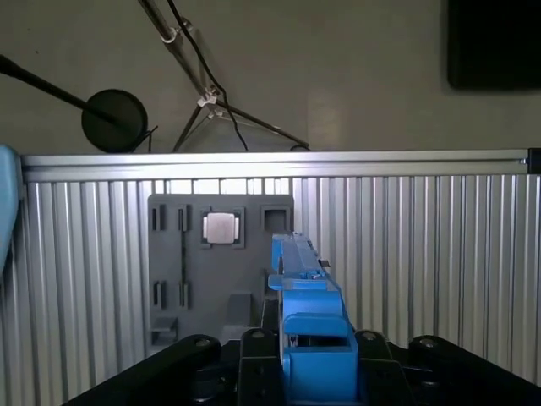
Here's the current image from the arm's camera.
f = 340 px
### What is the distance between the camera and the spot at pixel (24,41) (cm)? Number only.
122.0

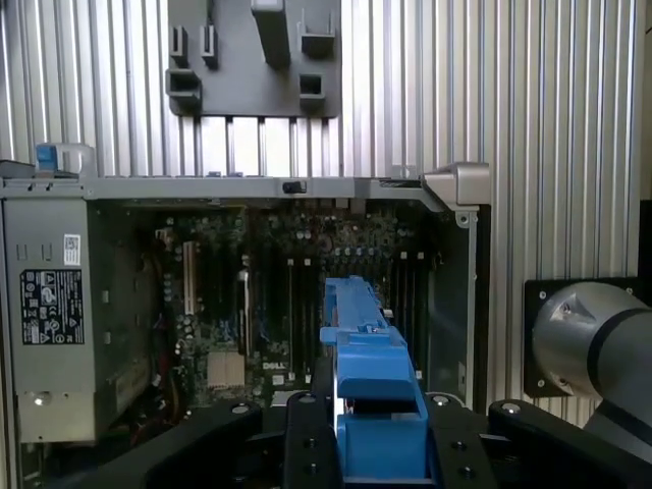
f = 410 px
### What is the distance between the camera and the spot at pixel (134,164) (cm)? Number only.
48.6

